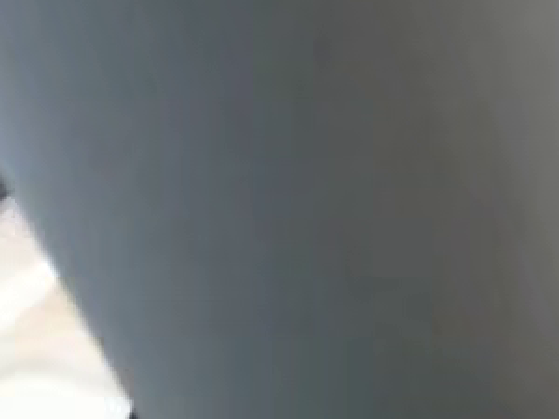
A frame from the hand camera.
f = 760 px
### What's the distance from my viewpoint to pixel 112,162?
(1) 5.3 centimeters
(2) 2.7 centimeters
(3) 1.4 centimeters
1

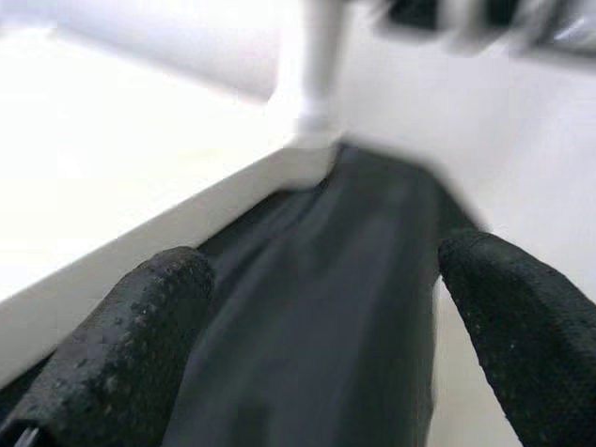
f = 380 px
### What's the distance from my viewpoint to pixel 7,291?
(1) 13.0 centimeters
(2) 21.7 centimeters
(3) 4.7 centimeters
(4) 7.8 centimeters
1

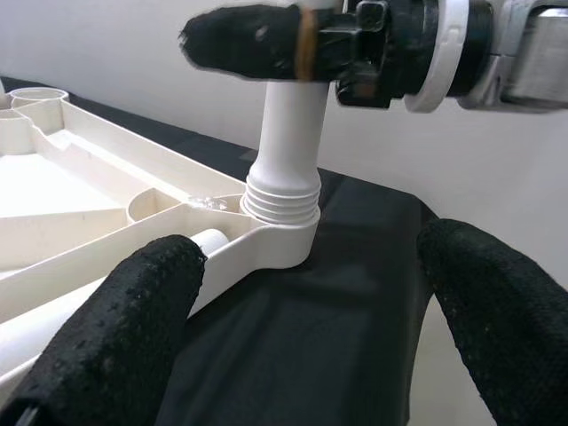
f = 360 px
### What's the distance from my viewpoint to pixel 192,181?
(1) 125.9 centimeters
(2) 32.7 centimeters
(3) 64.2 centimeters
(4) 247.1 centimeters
2

